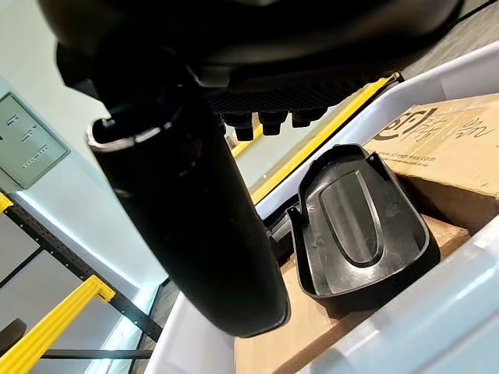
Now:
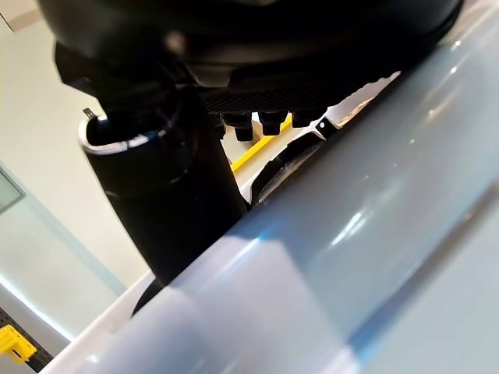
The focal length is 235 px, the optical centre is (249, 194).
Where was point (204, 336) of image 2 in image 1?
out of view
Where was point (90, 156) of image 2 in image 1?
on the gripper
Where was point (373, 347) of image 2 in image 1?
out of view
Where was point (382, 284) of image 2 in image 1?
out of view
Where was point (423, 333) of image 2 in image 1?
out of view
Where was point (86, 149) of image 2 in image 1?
on the gripper
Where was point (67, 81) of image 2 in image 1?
on the gripper
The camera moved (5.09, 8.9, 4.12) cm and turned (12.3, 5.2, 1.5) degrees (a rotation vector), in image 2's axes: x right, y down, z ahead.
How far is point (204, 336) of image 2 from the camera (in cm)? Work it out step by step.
In image 1: out of view, so can't triangulate
Estimated depth ≈ 5.9 cm
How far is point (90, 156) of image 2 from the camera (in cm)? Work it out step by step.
In image 1: it moves with the camera, so can't triangulate
Estimated depth ≈ 6.0 cm
